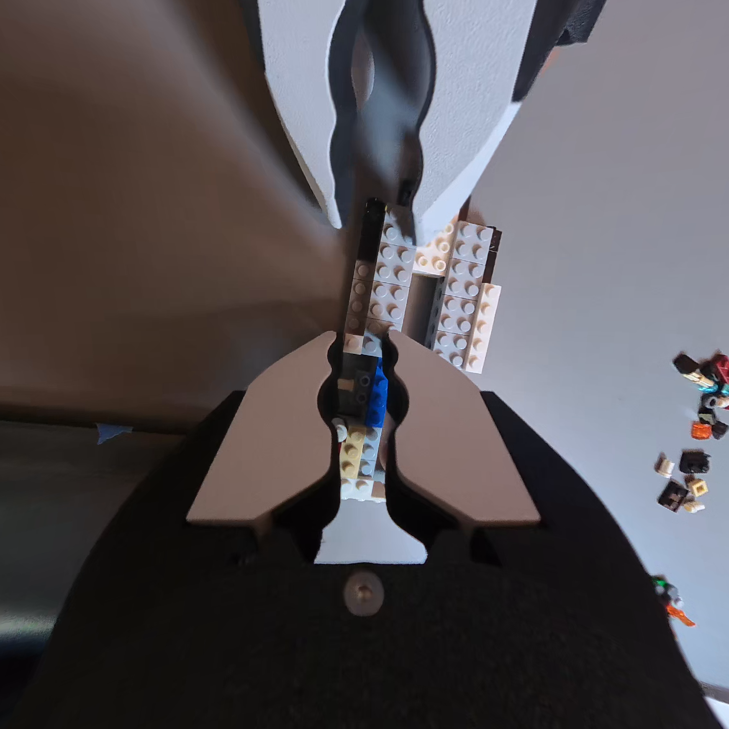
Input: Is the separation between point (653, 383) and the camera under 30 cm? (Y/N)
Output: Y
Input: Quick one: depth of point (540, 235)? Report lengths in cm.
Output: 16.8 cm
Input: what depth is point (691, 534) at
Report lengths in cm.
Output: 22.0 cm
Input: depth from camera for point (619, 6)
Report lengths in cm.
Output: 15.3 cm
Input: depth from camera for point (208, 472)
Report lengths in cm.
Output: 7.2 cm
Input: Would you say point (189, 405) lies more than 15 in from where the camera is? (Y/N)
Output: N
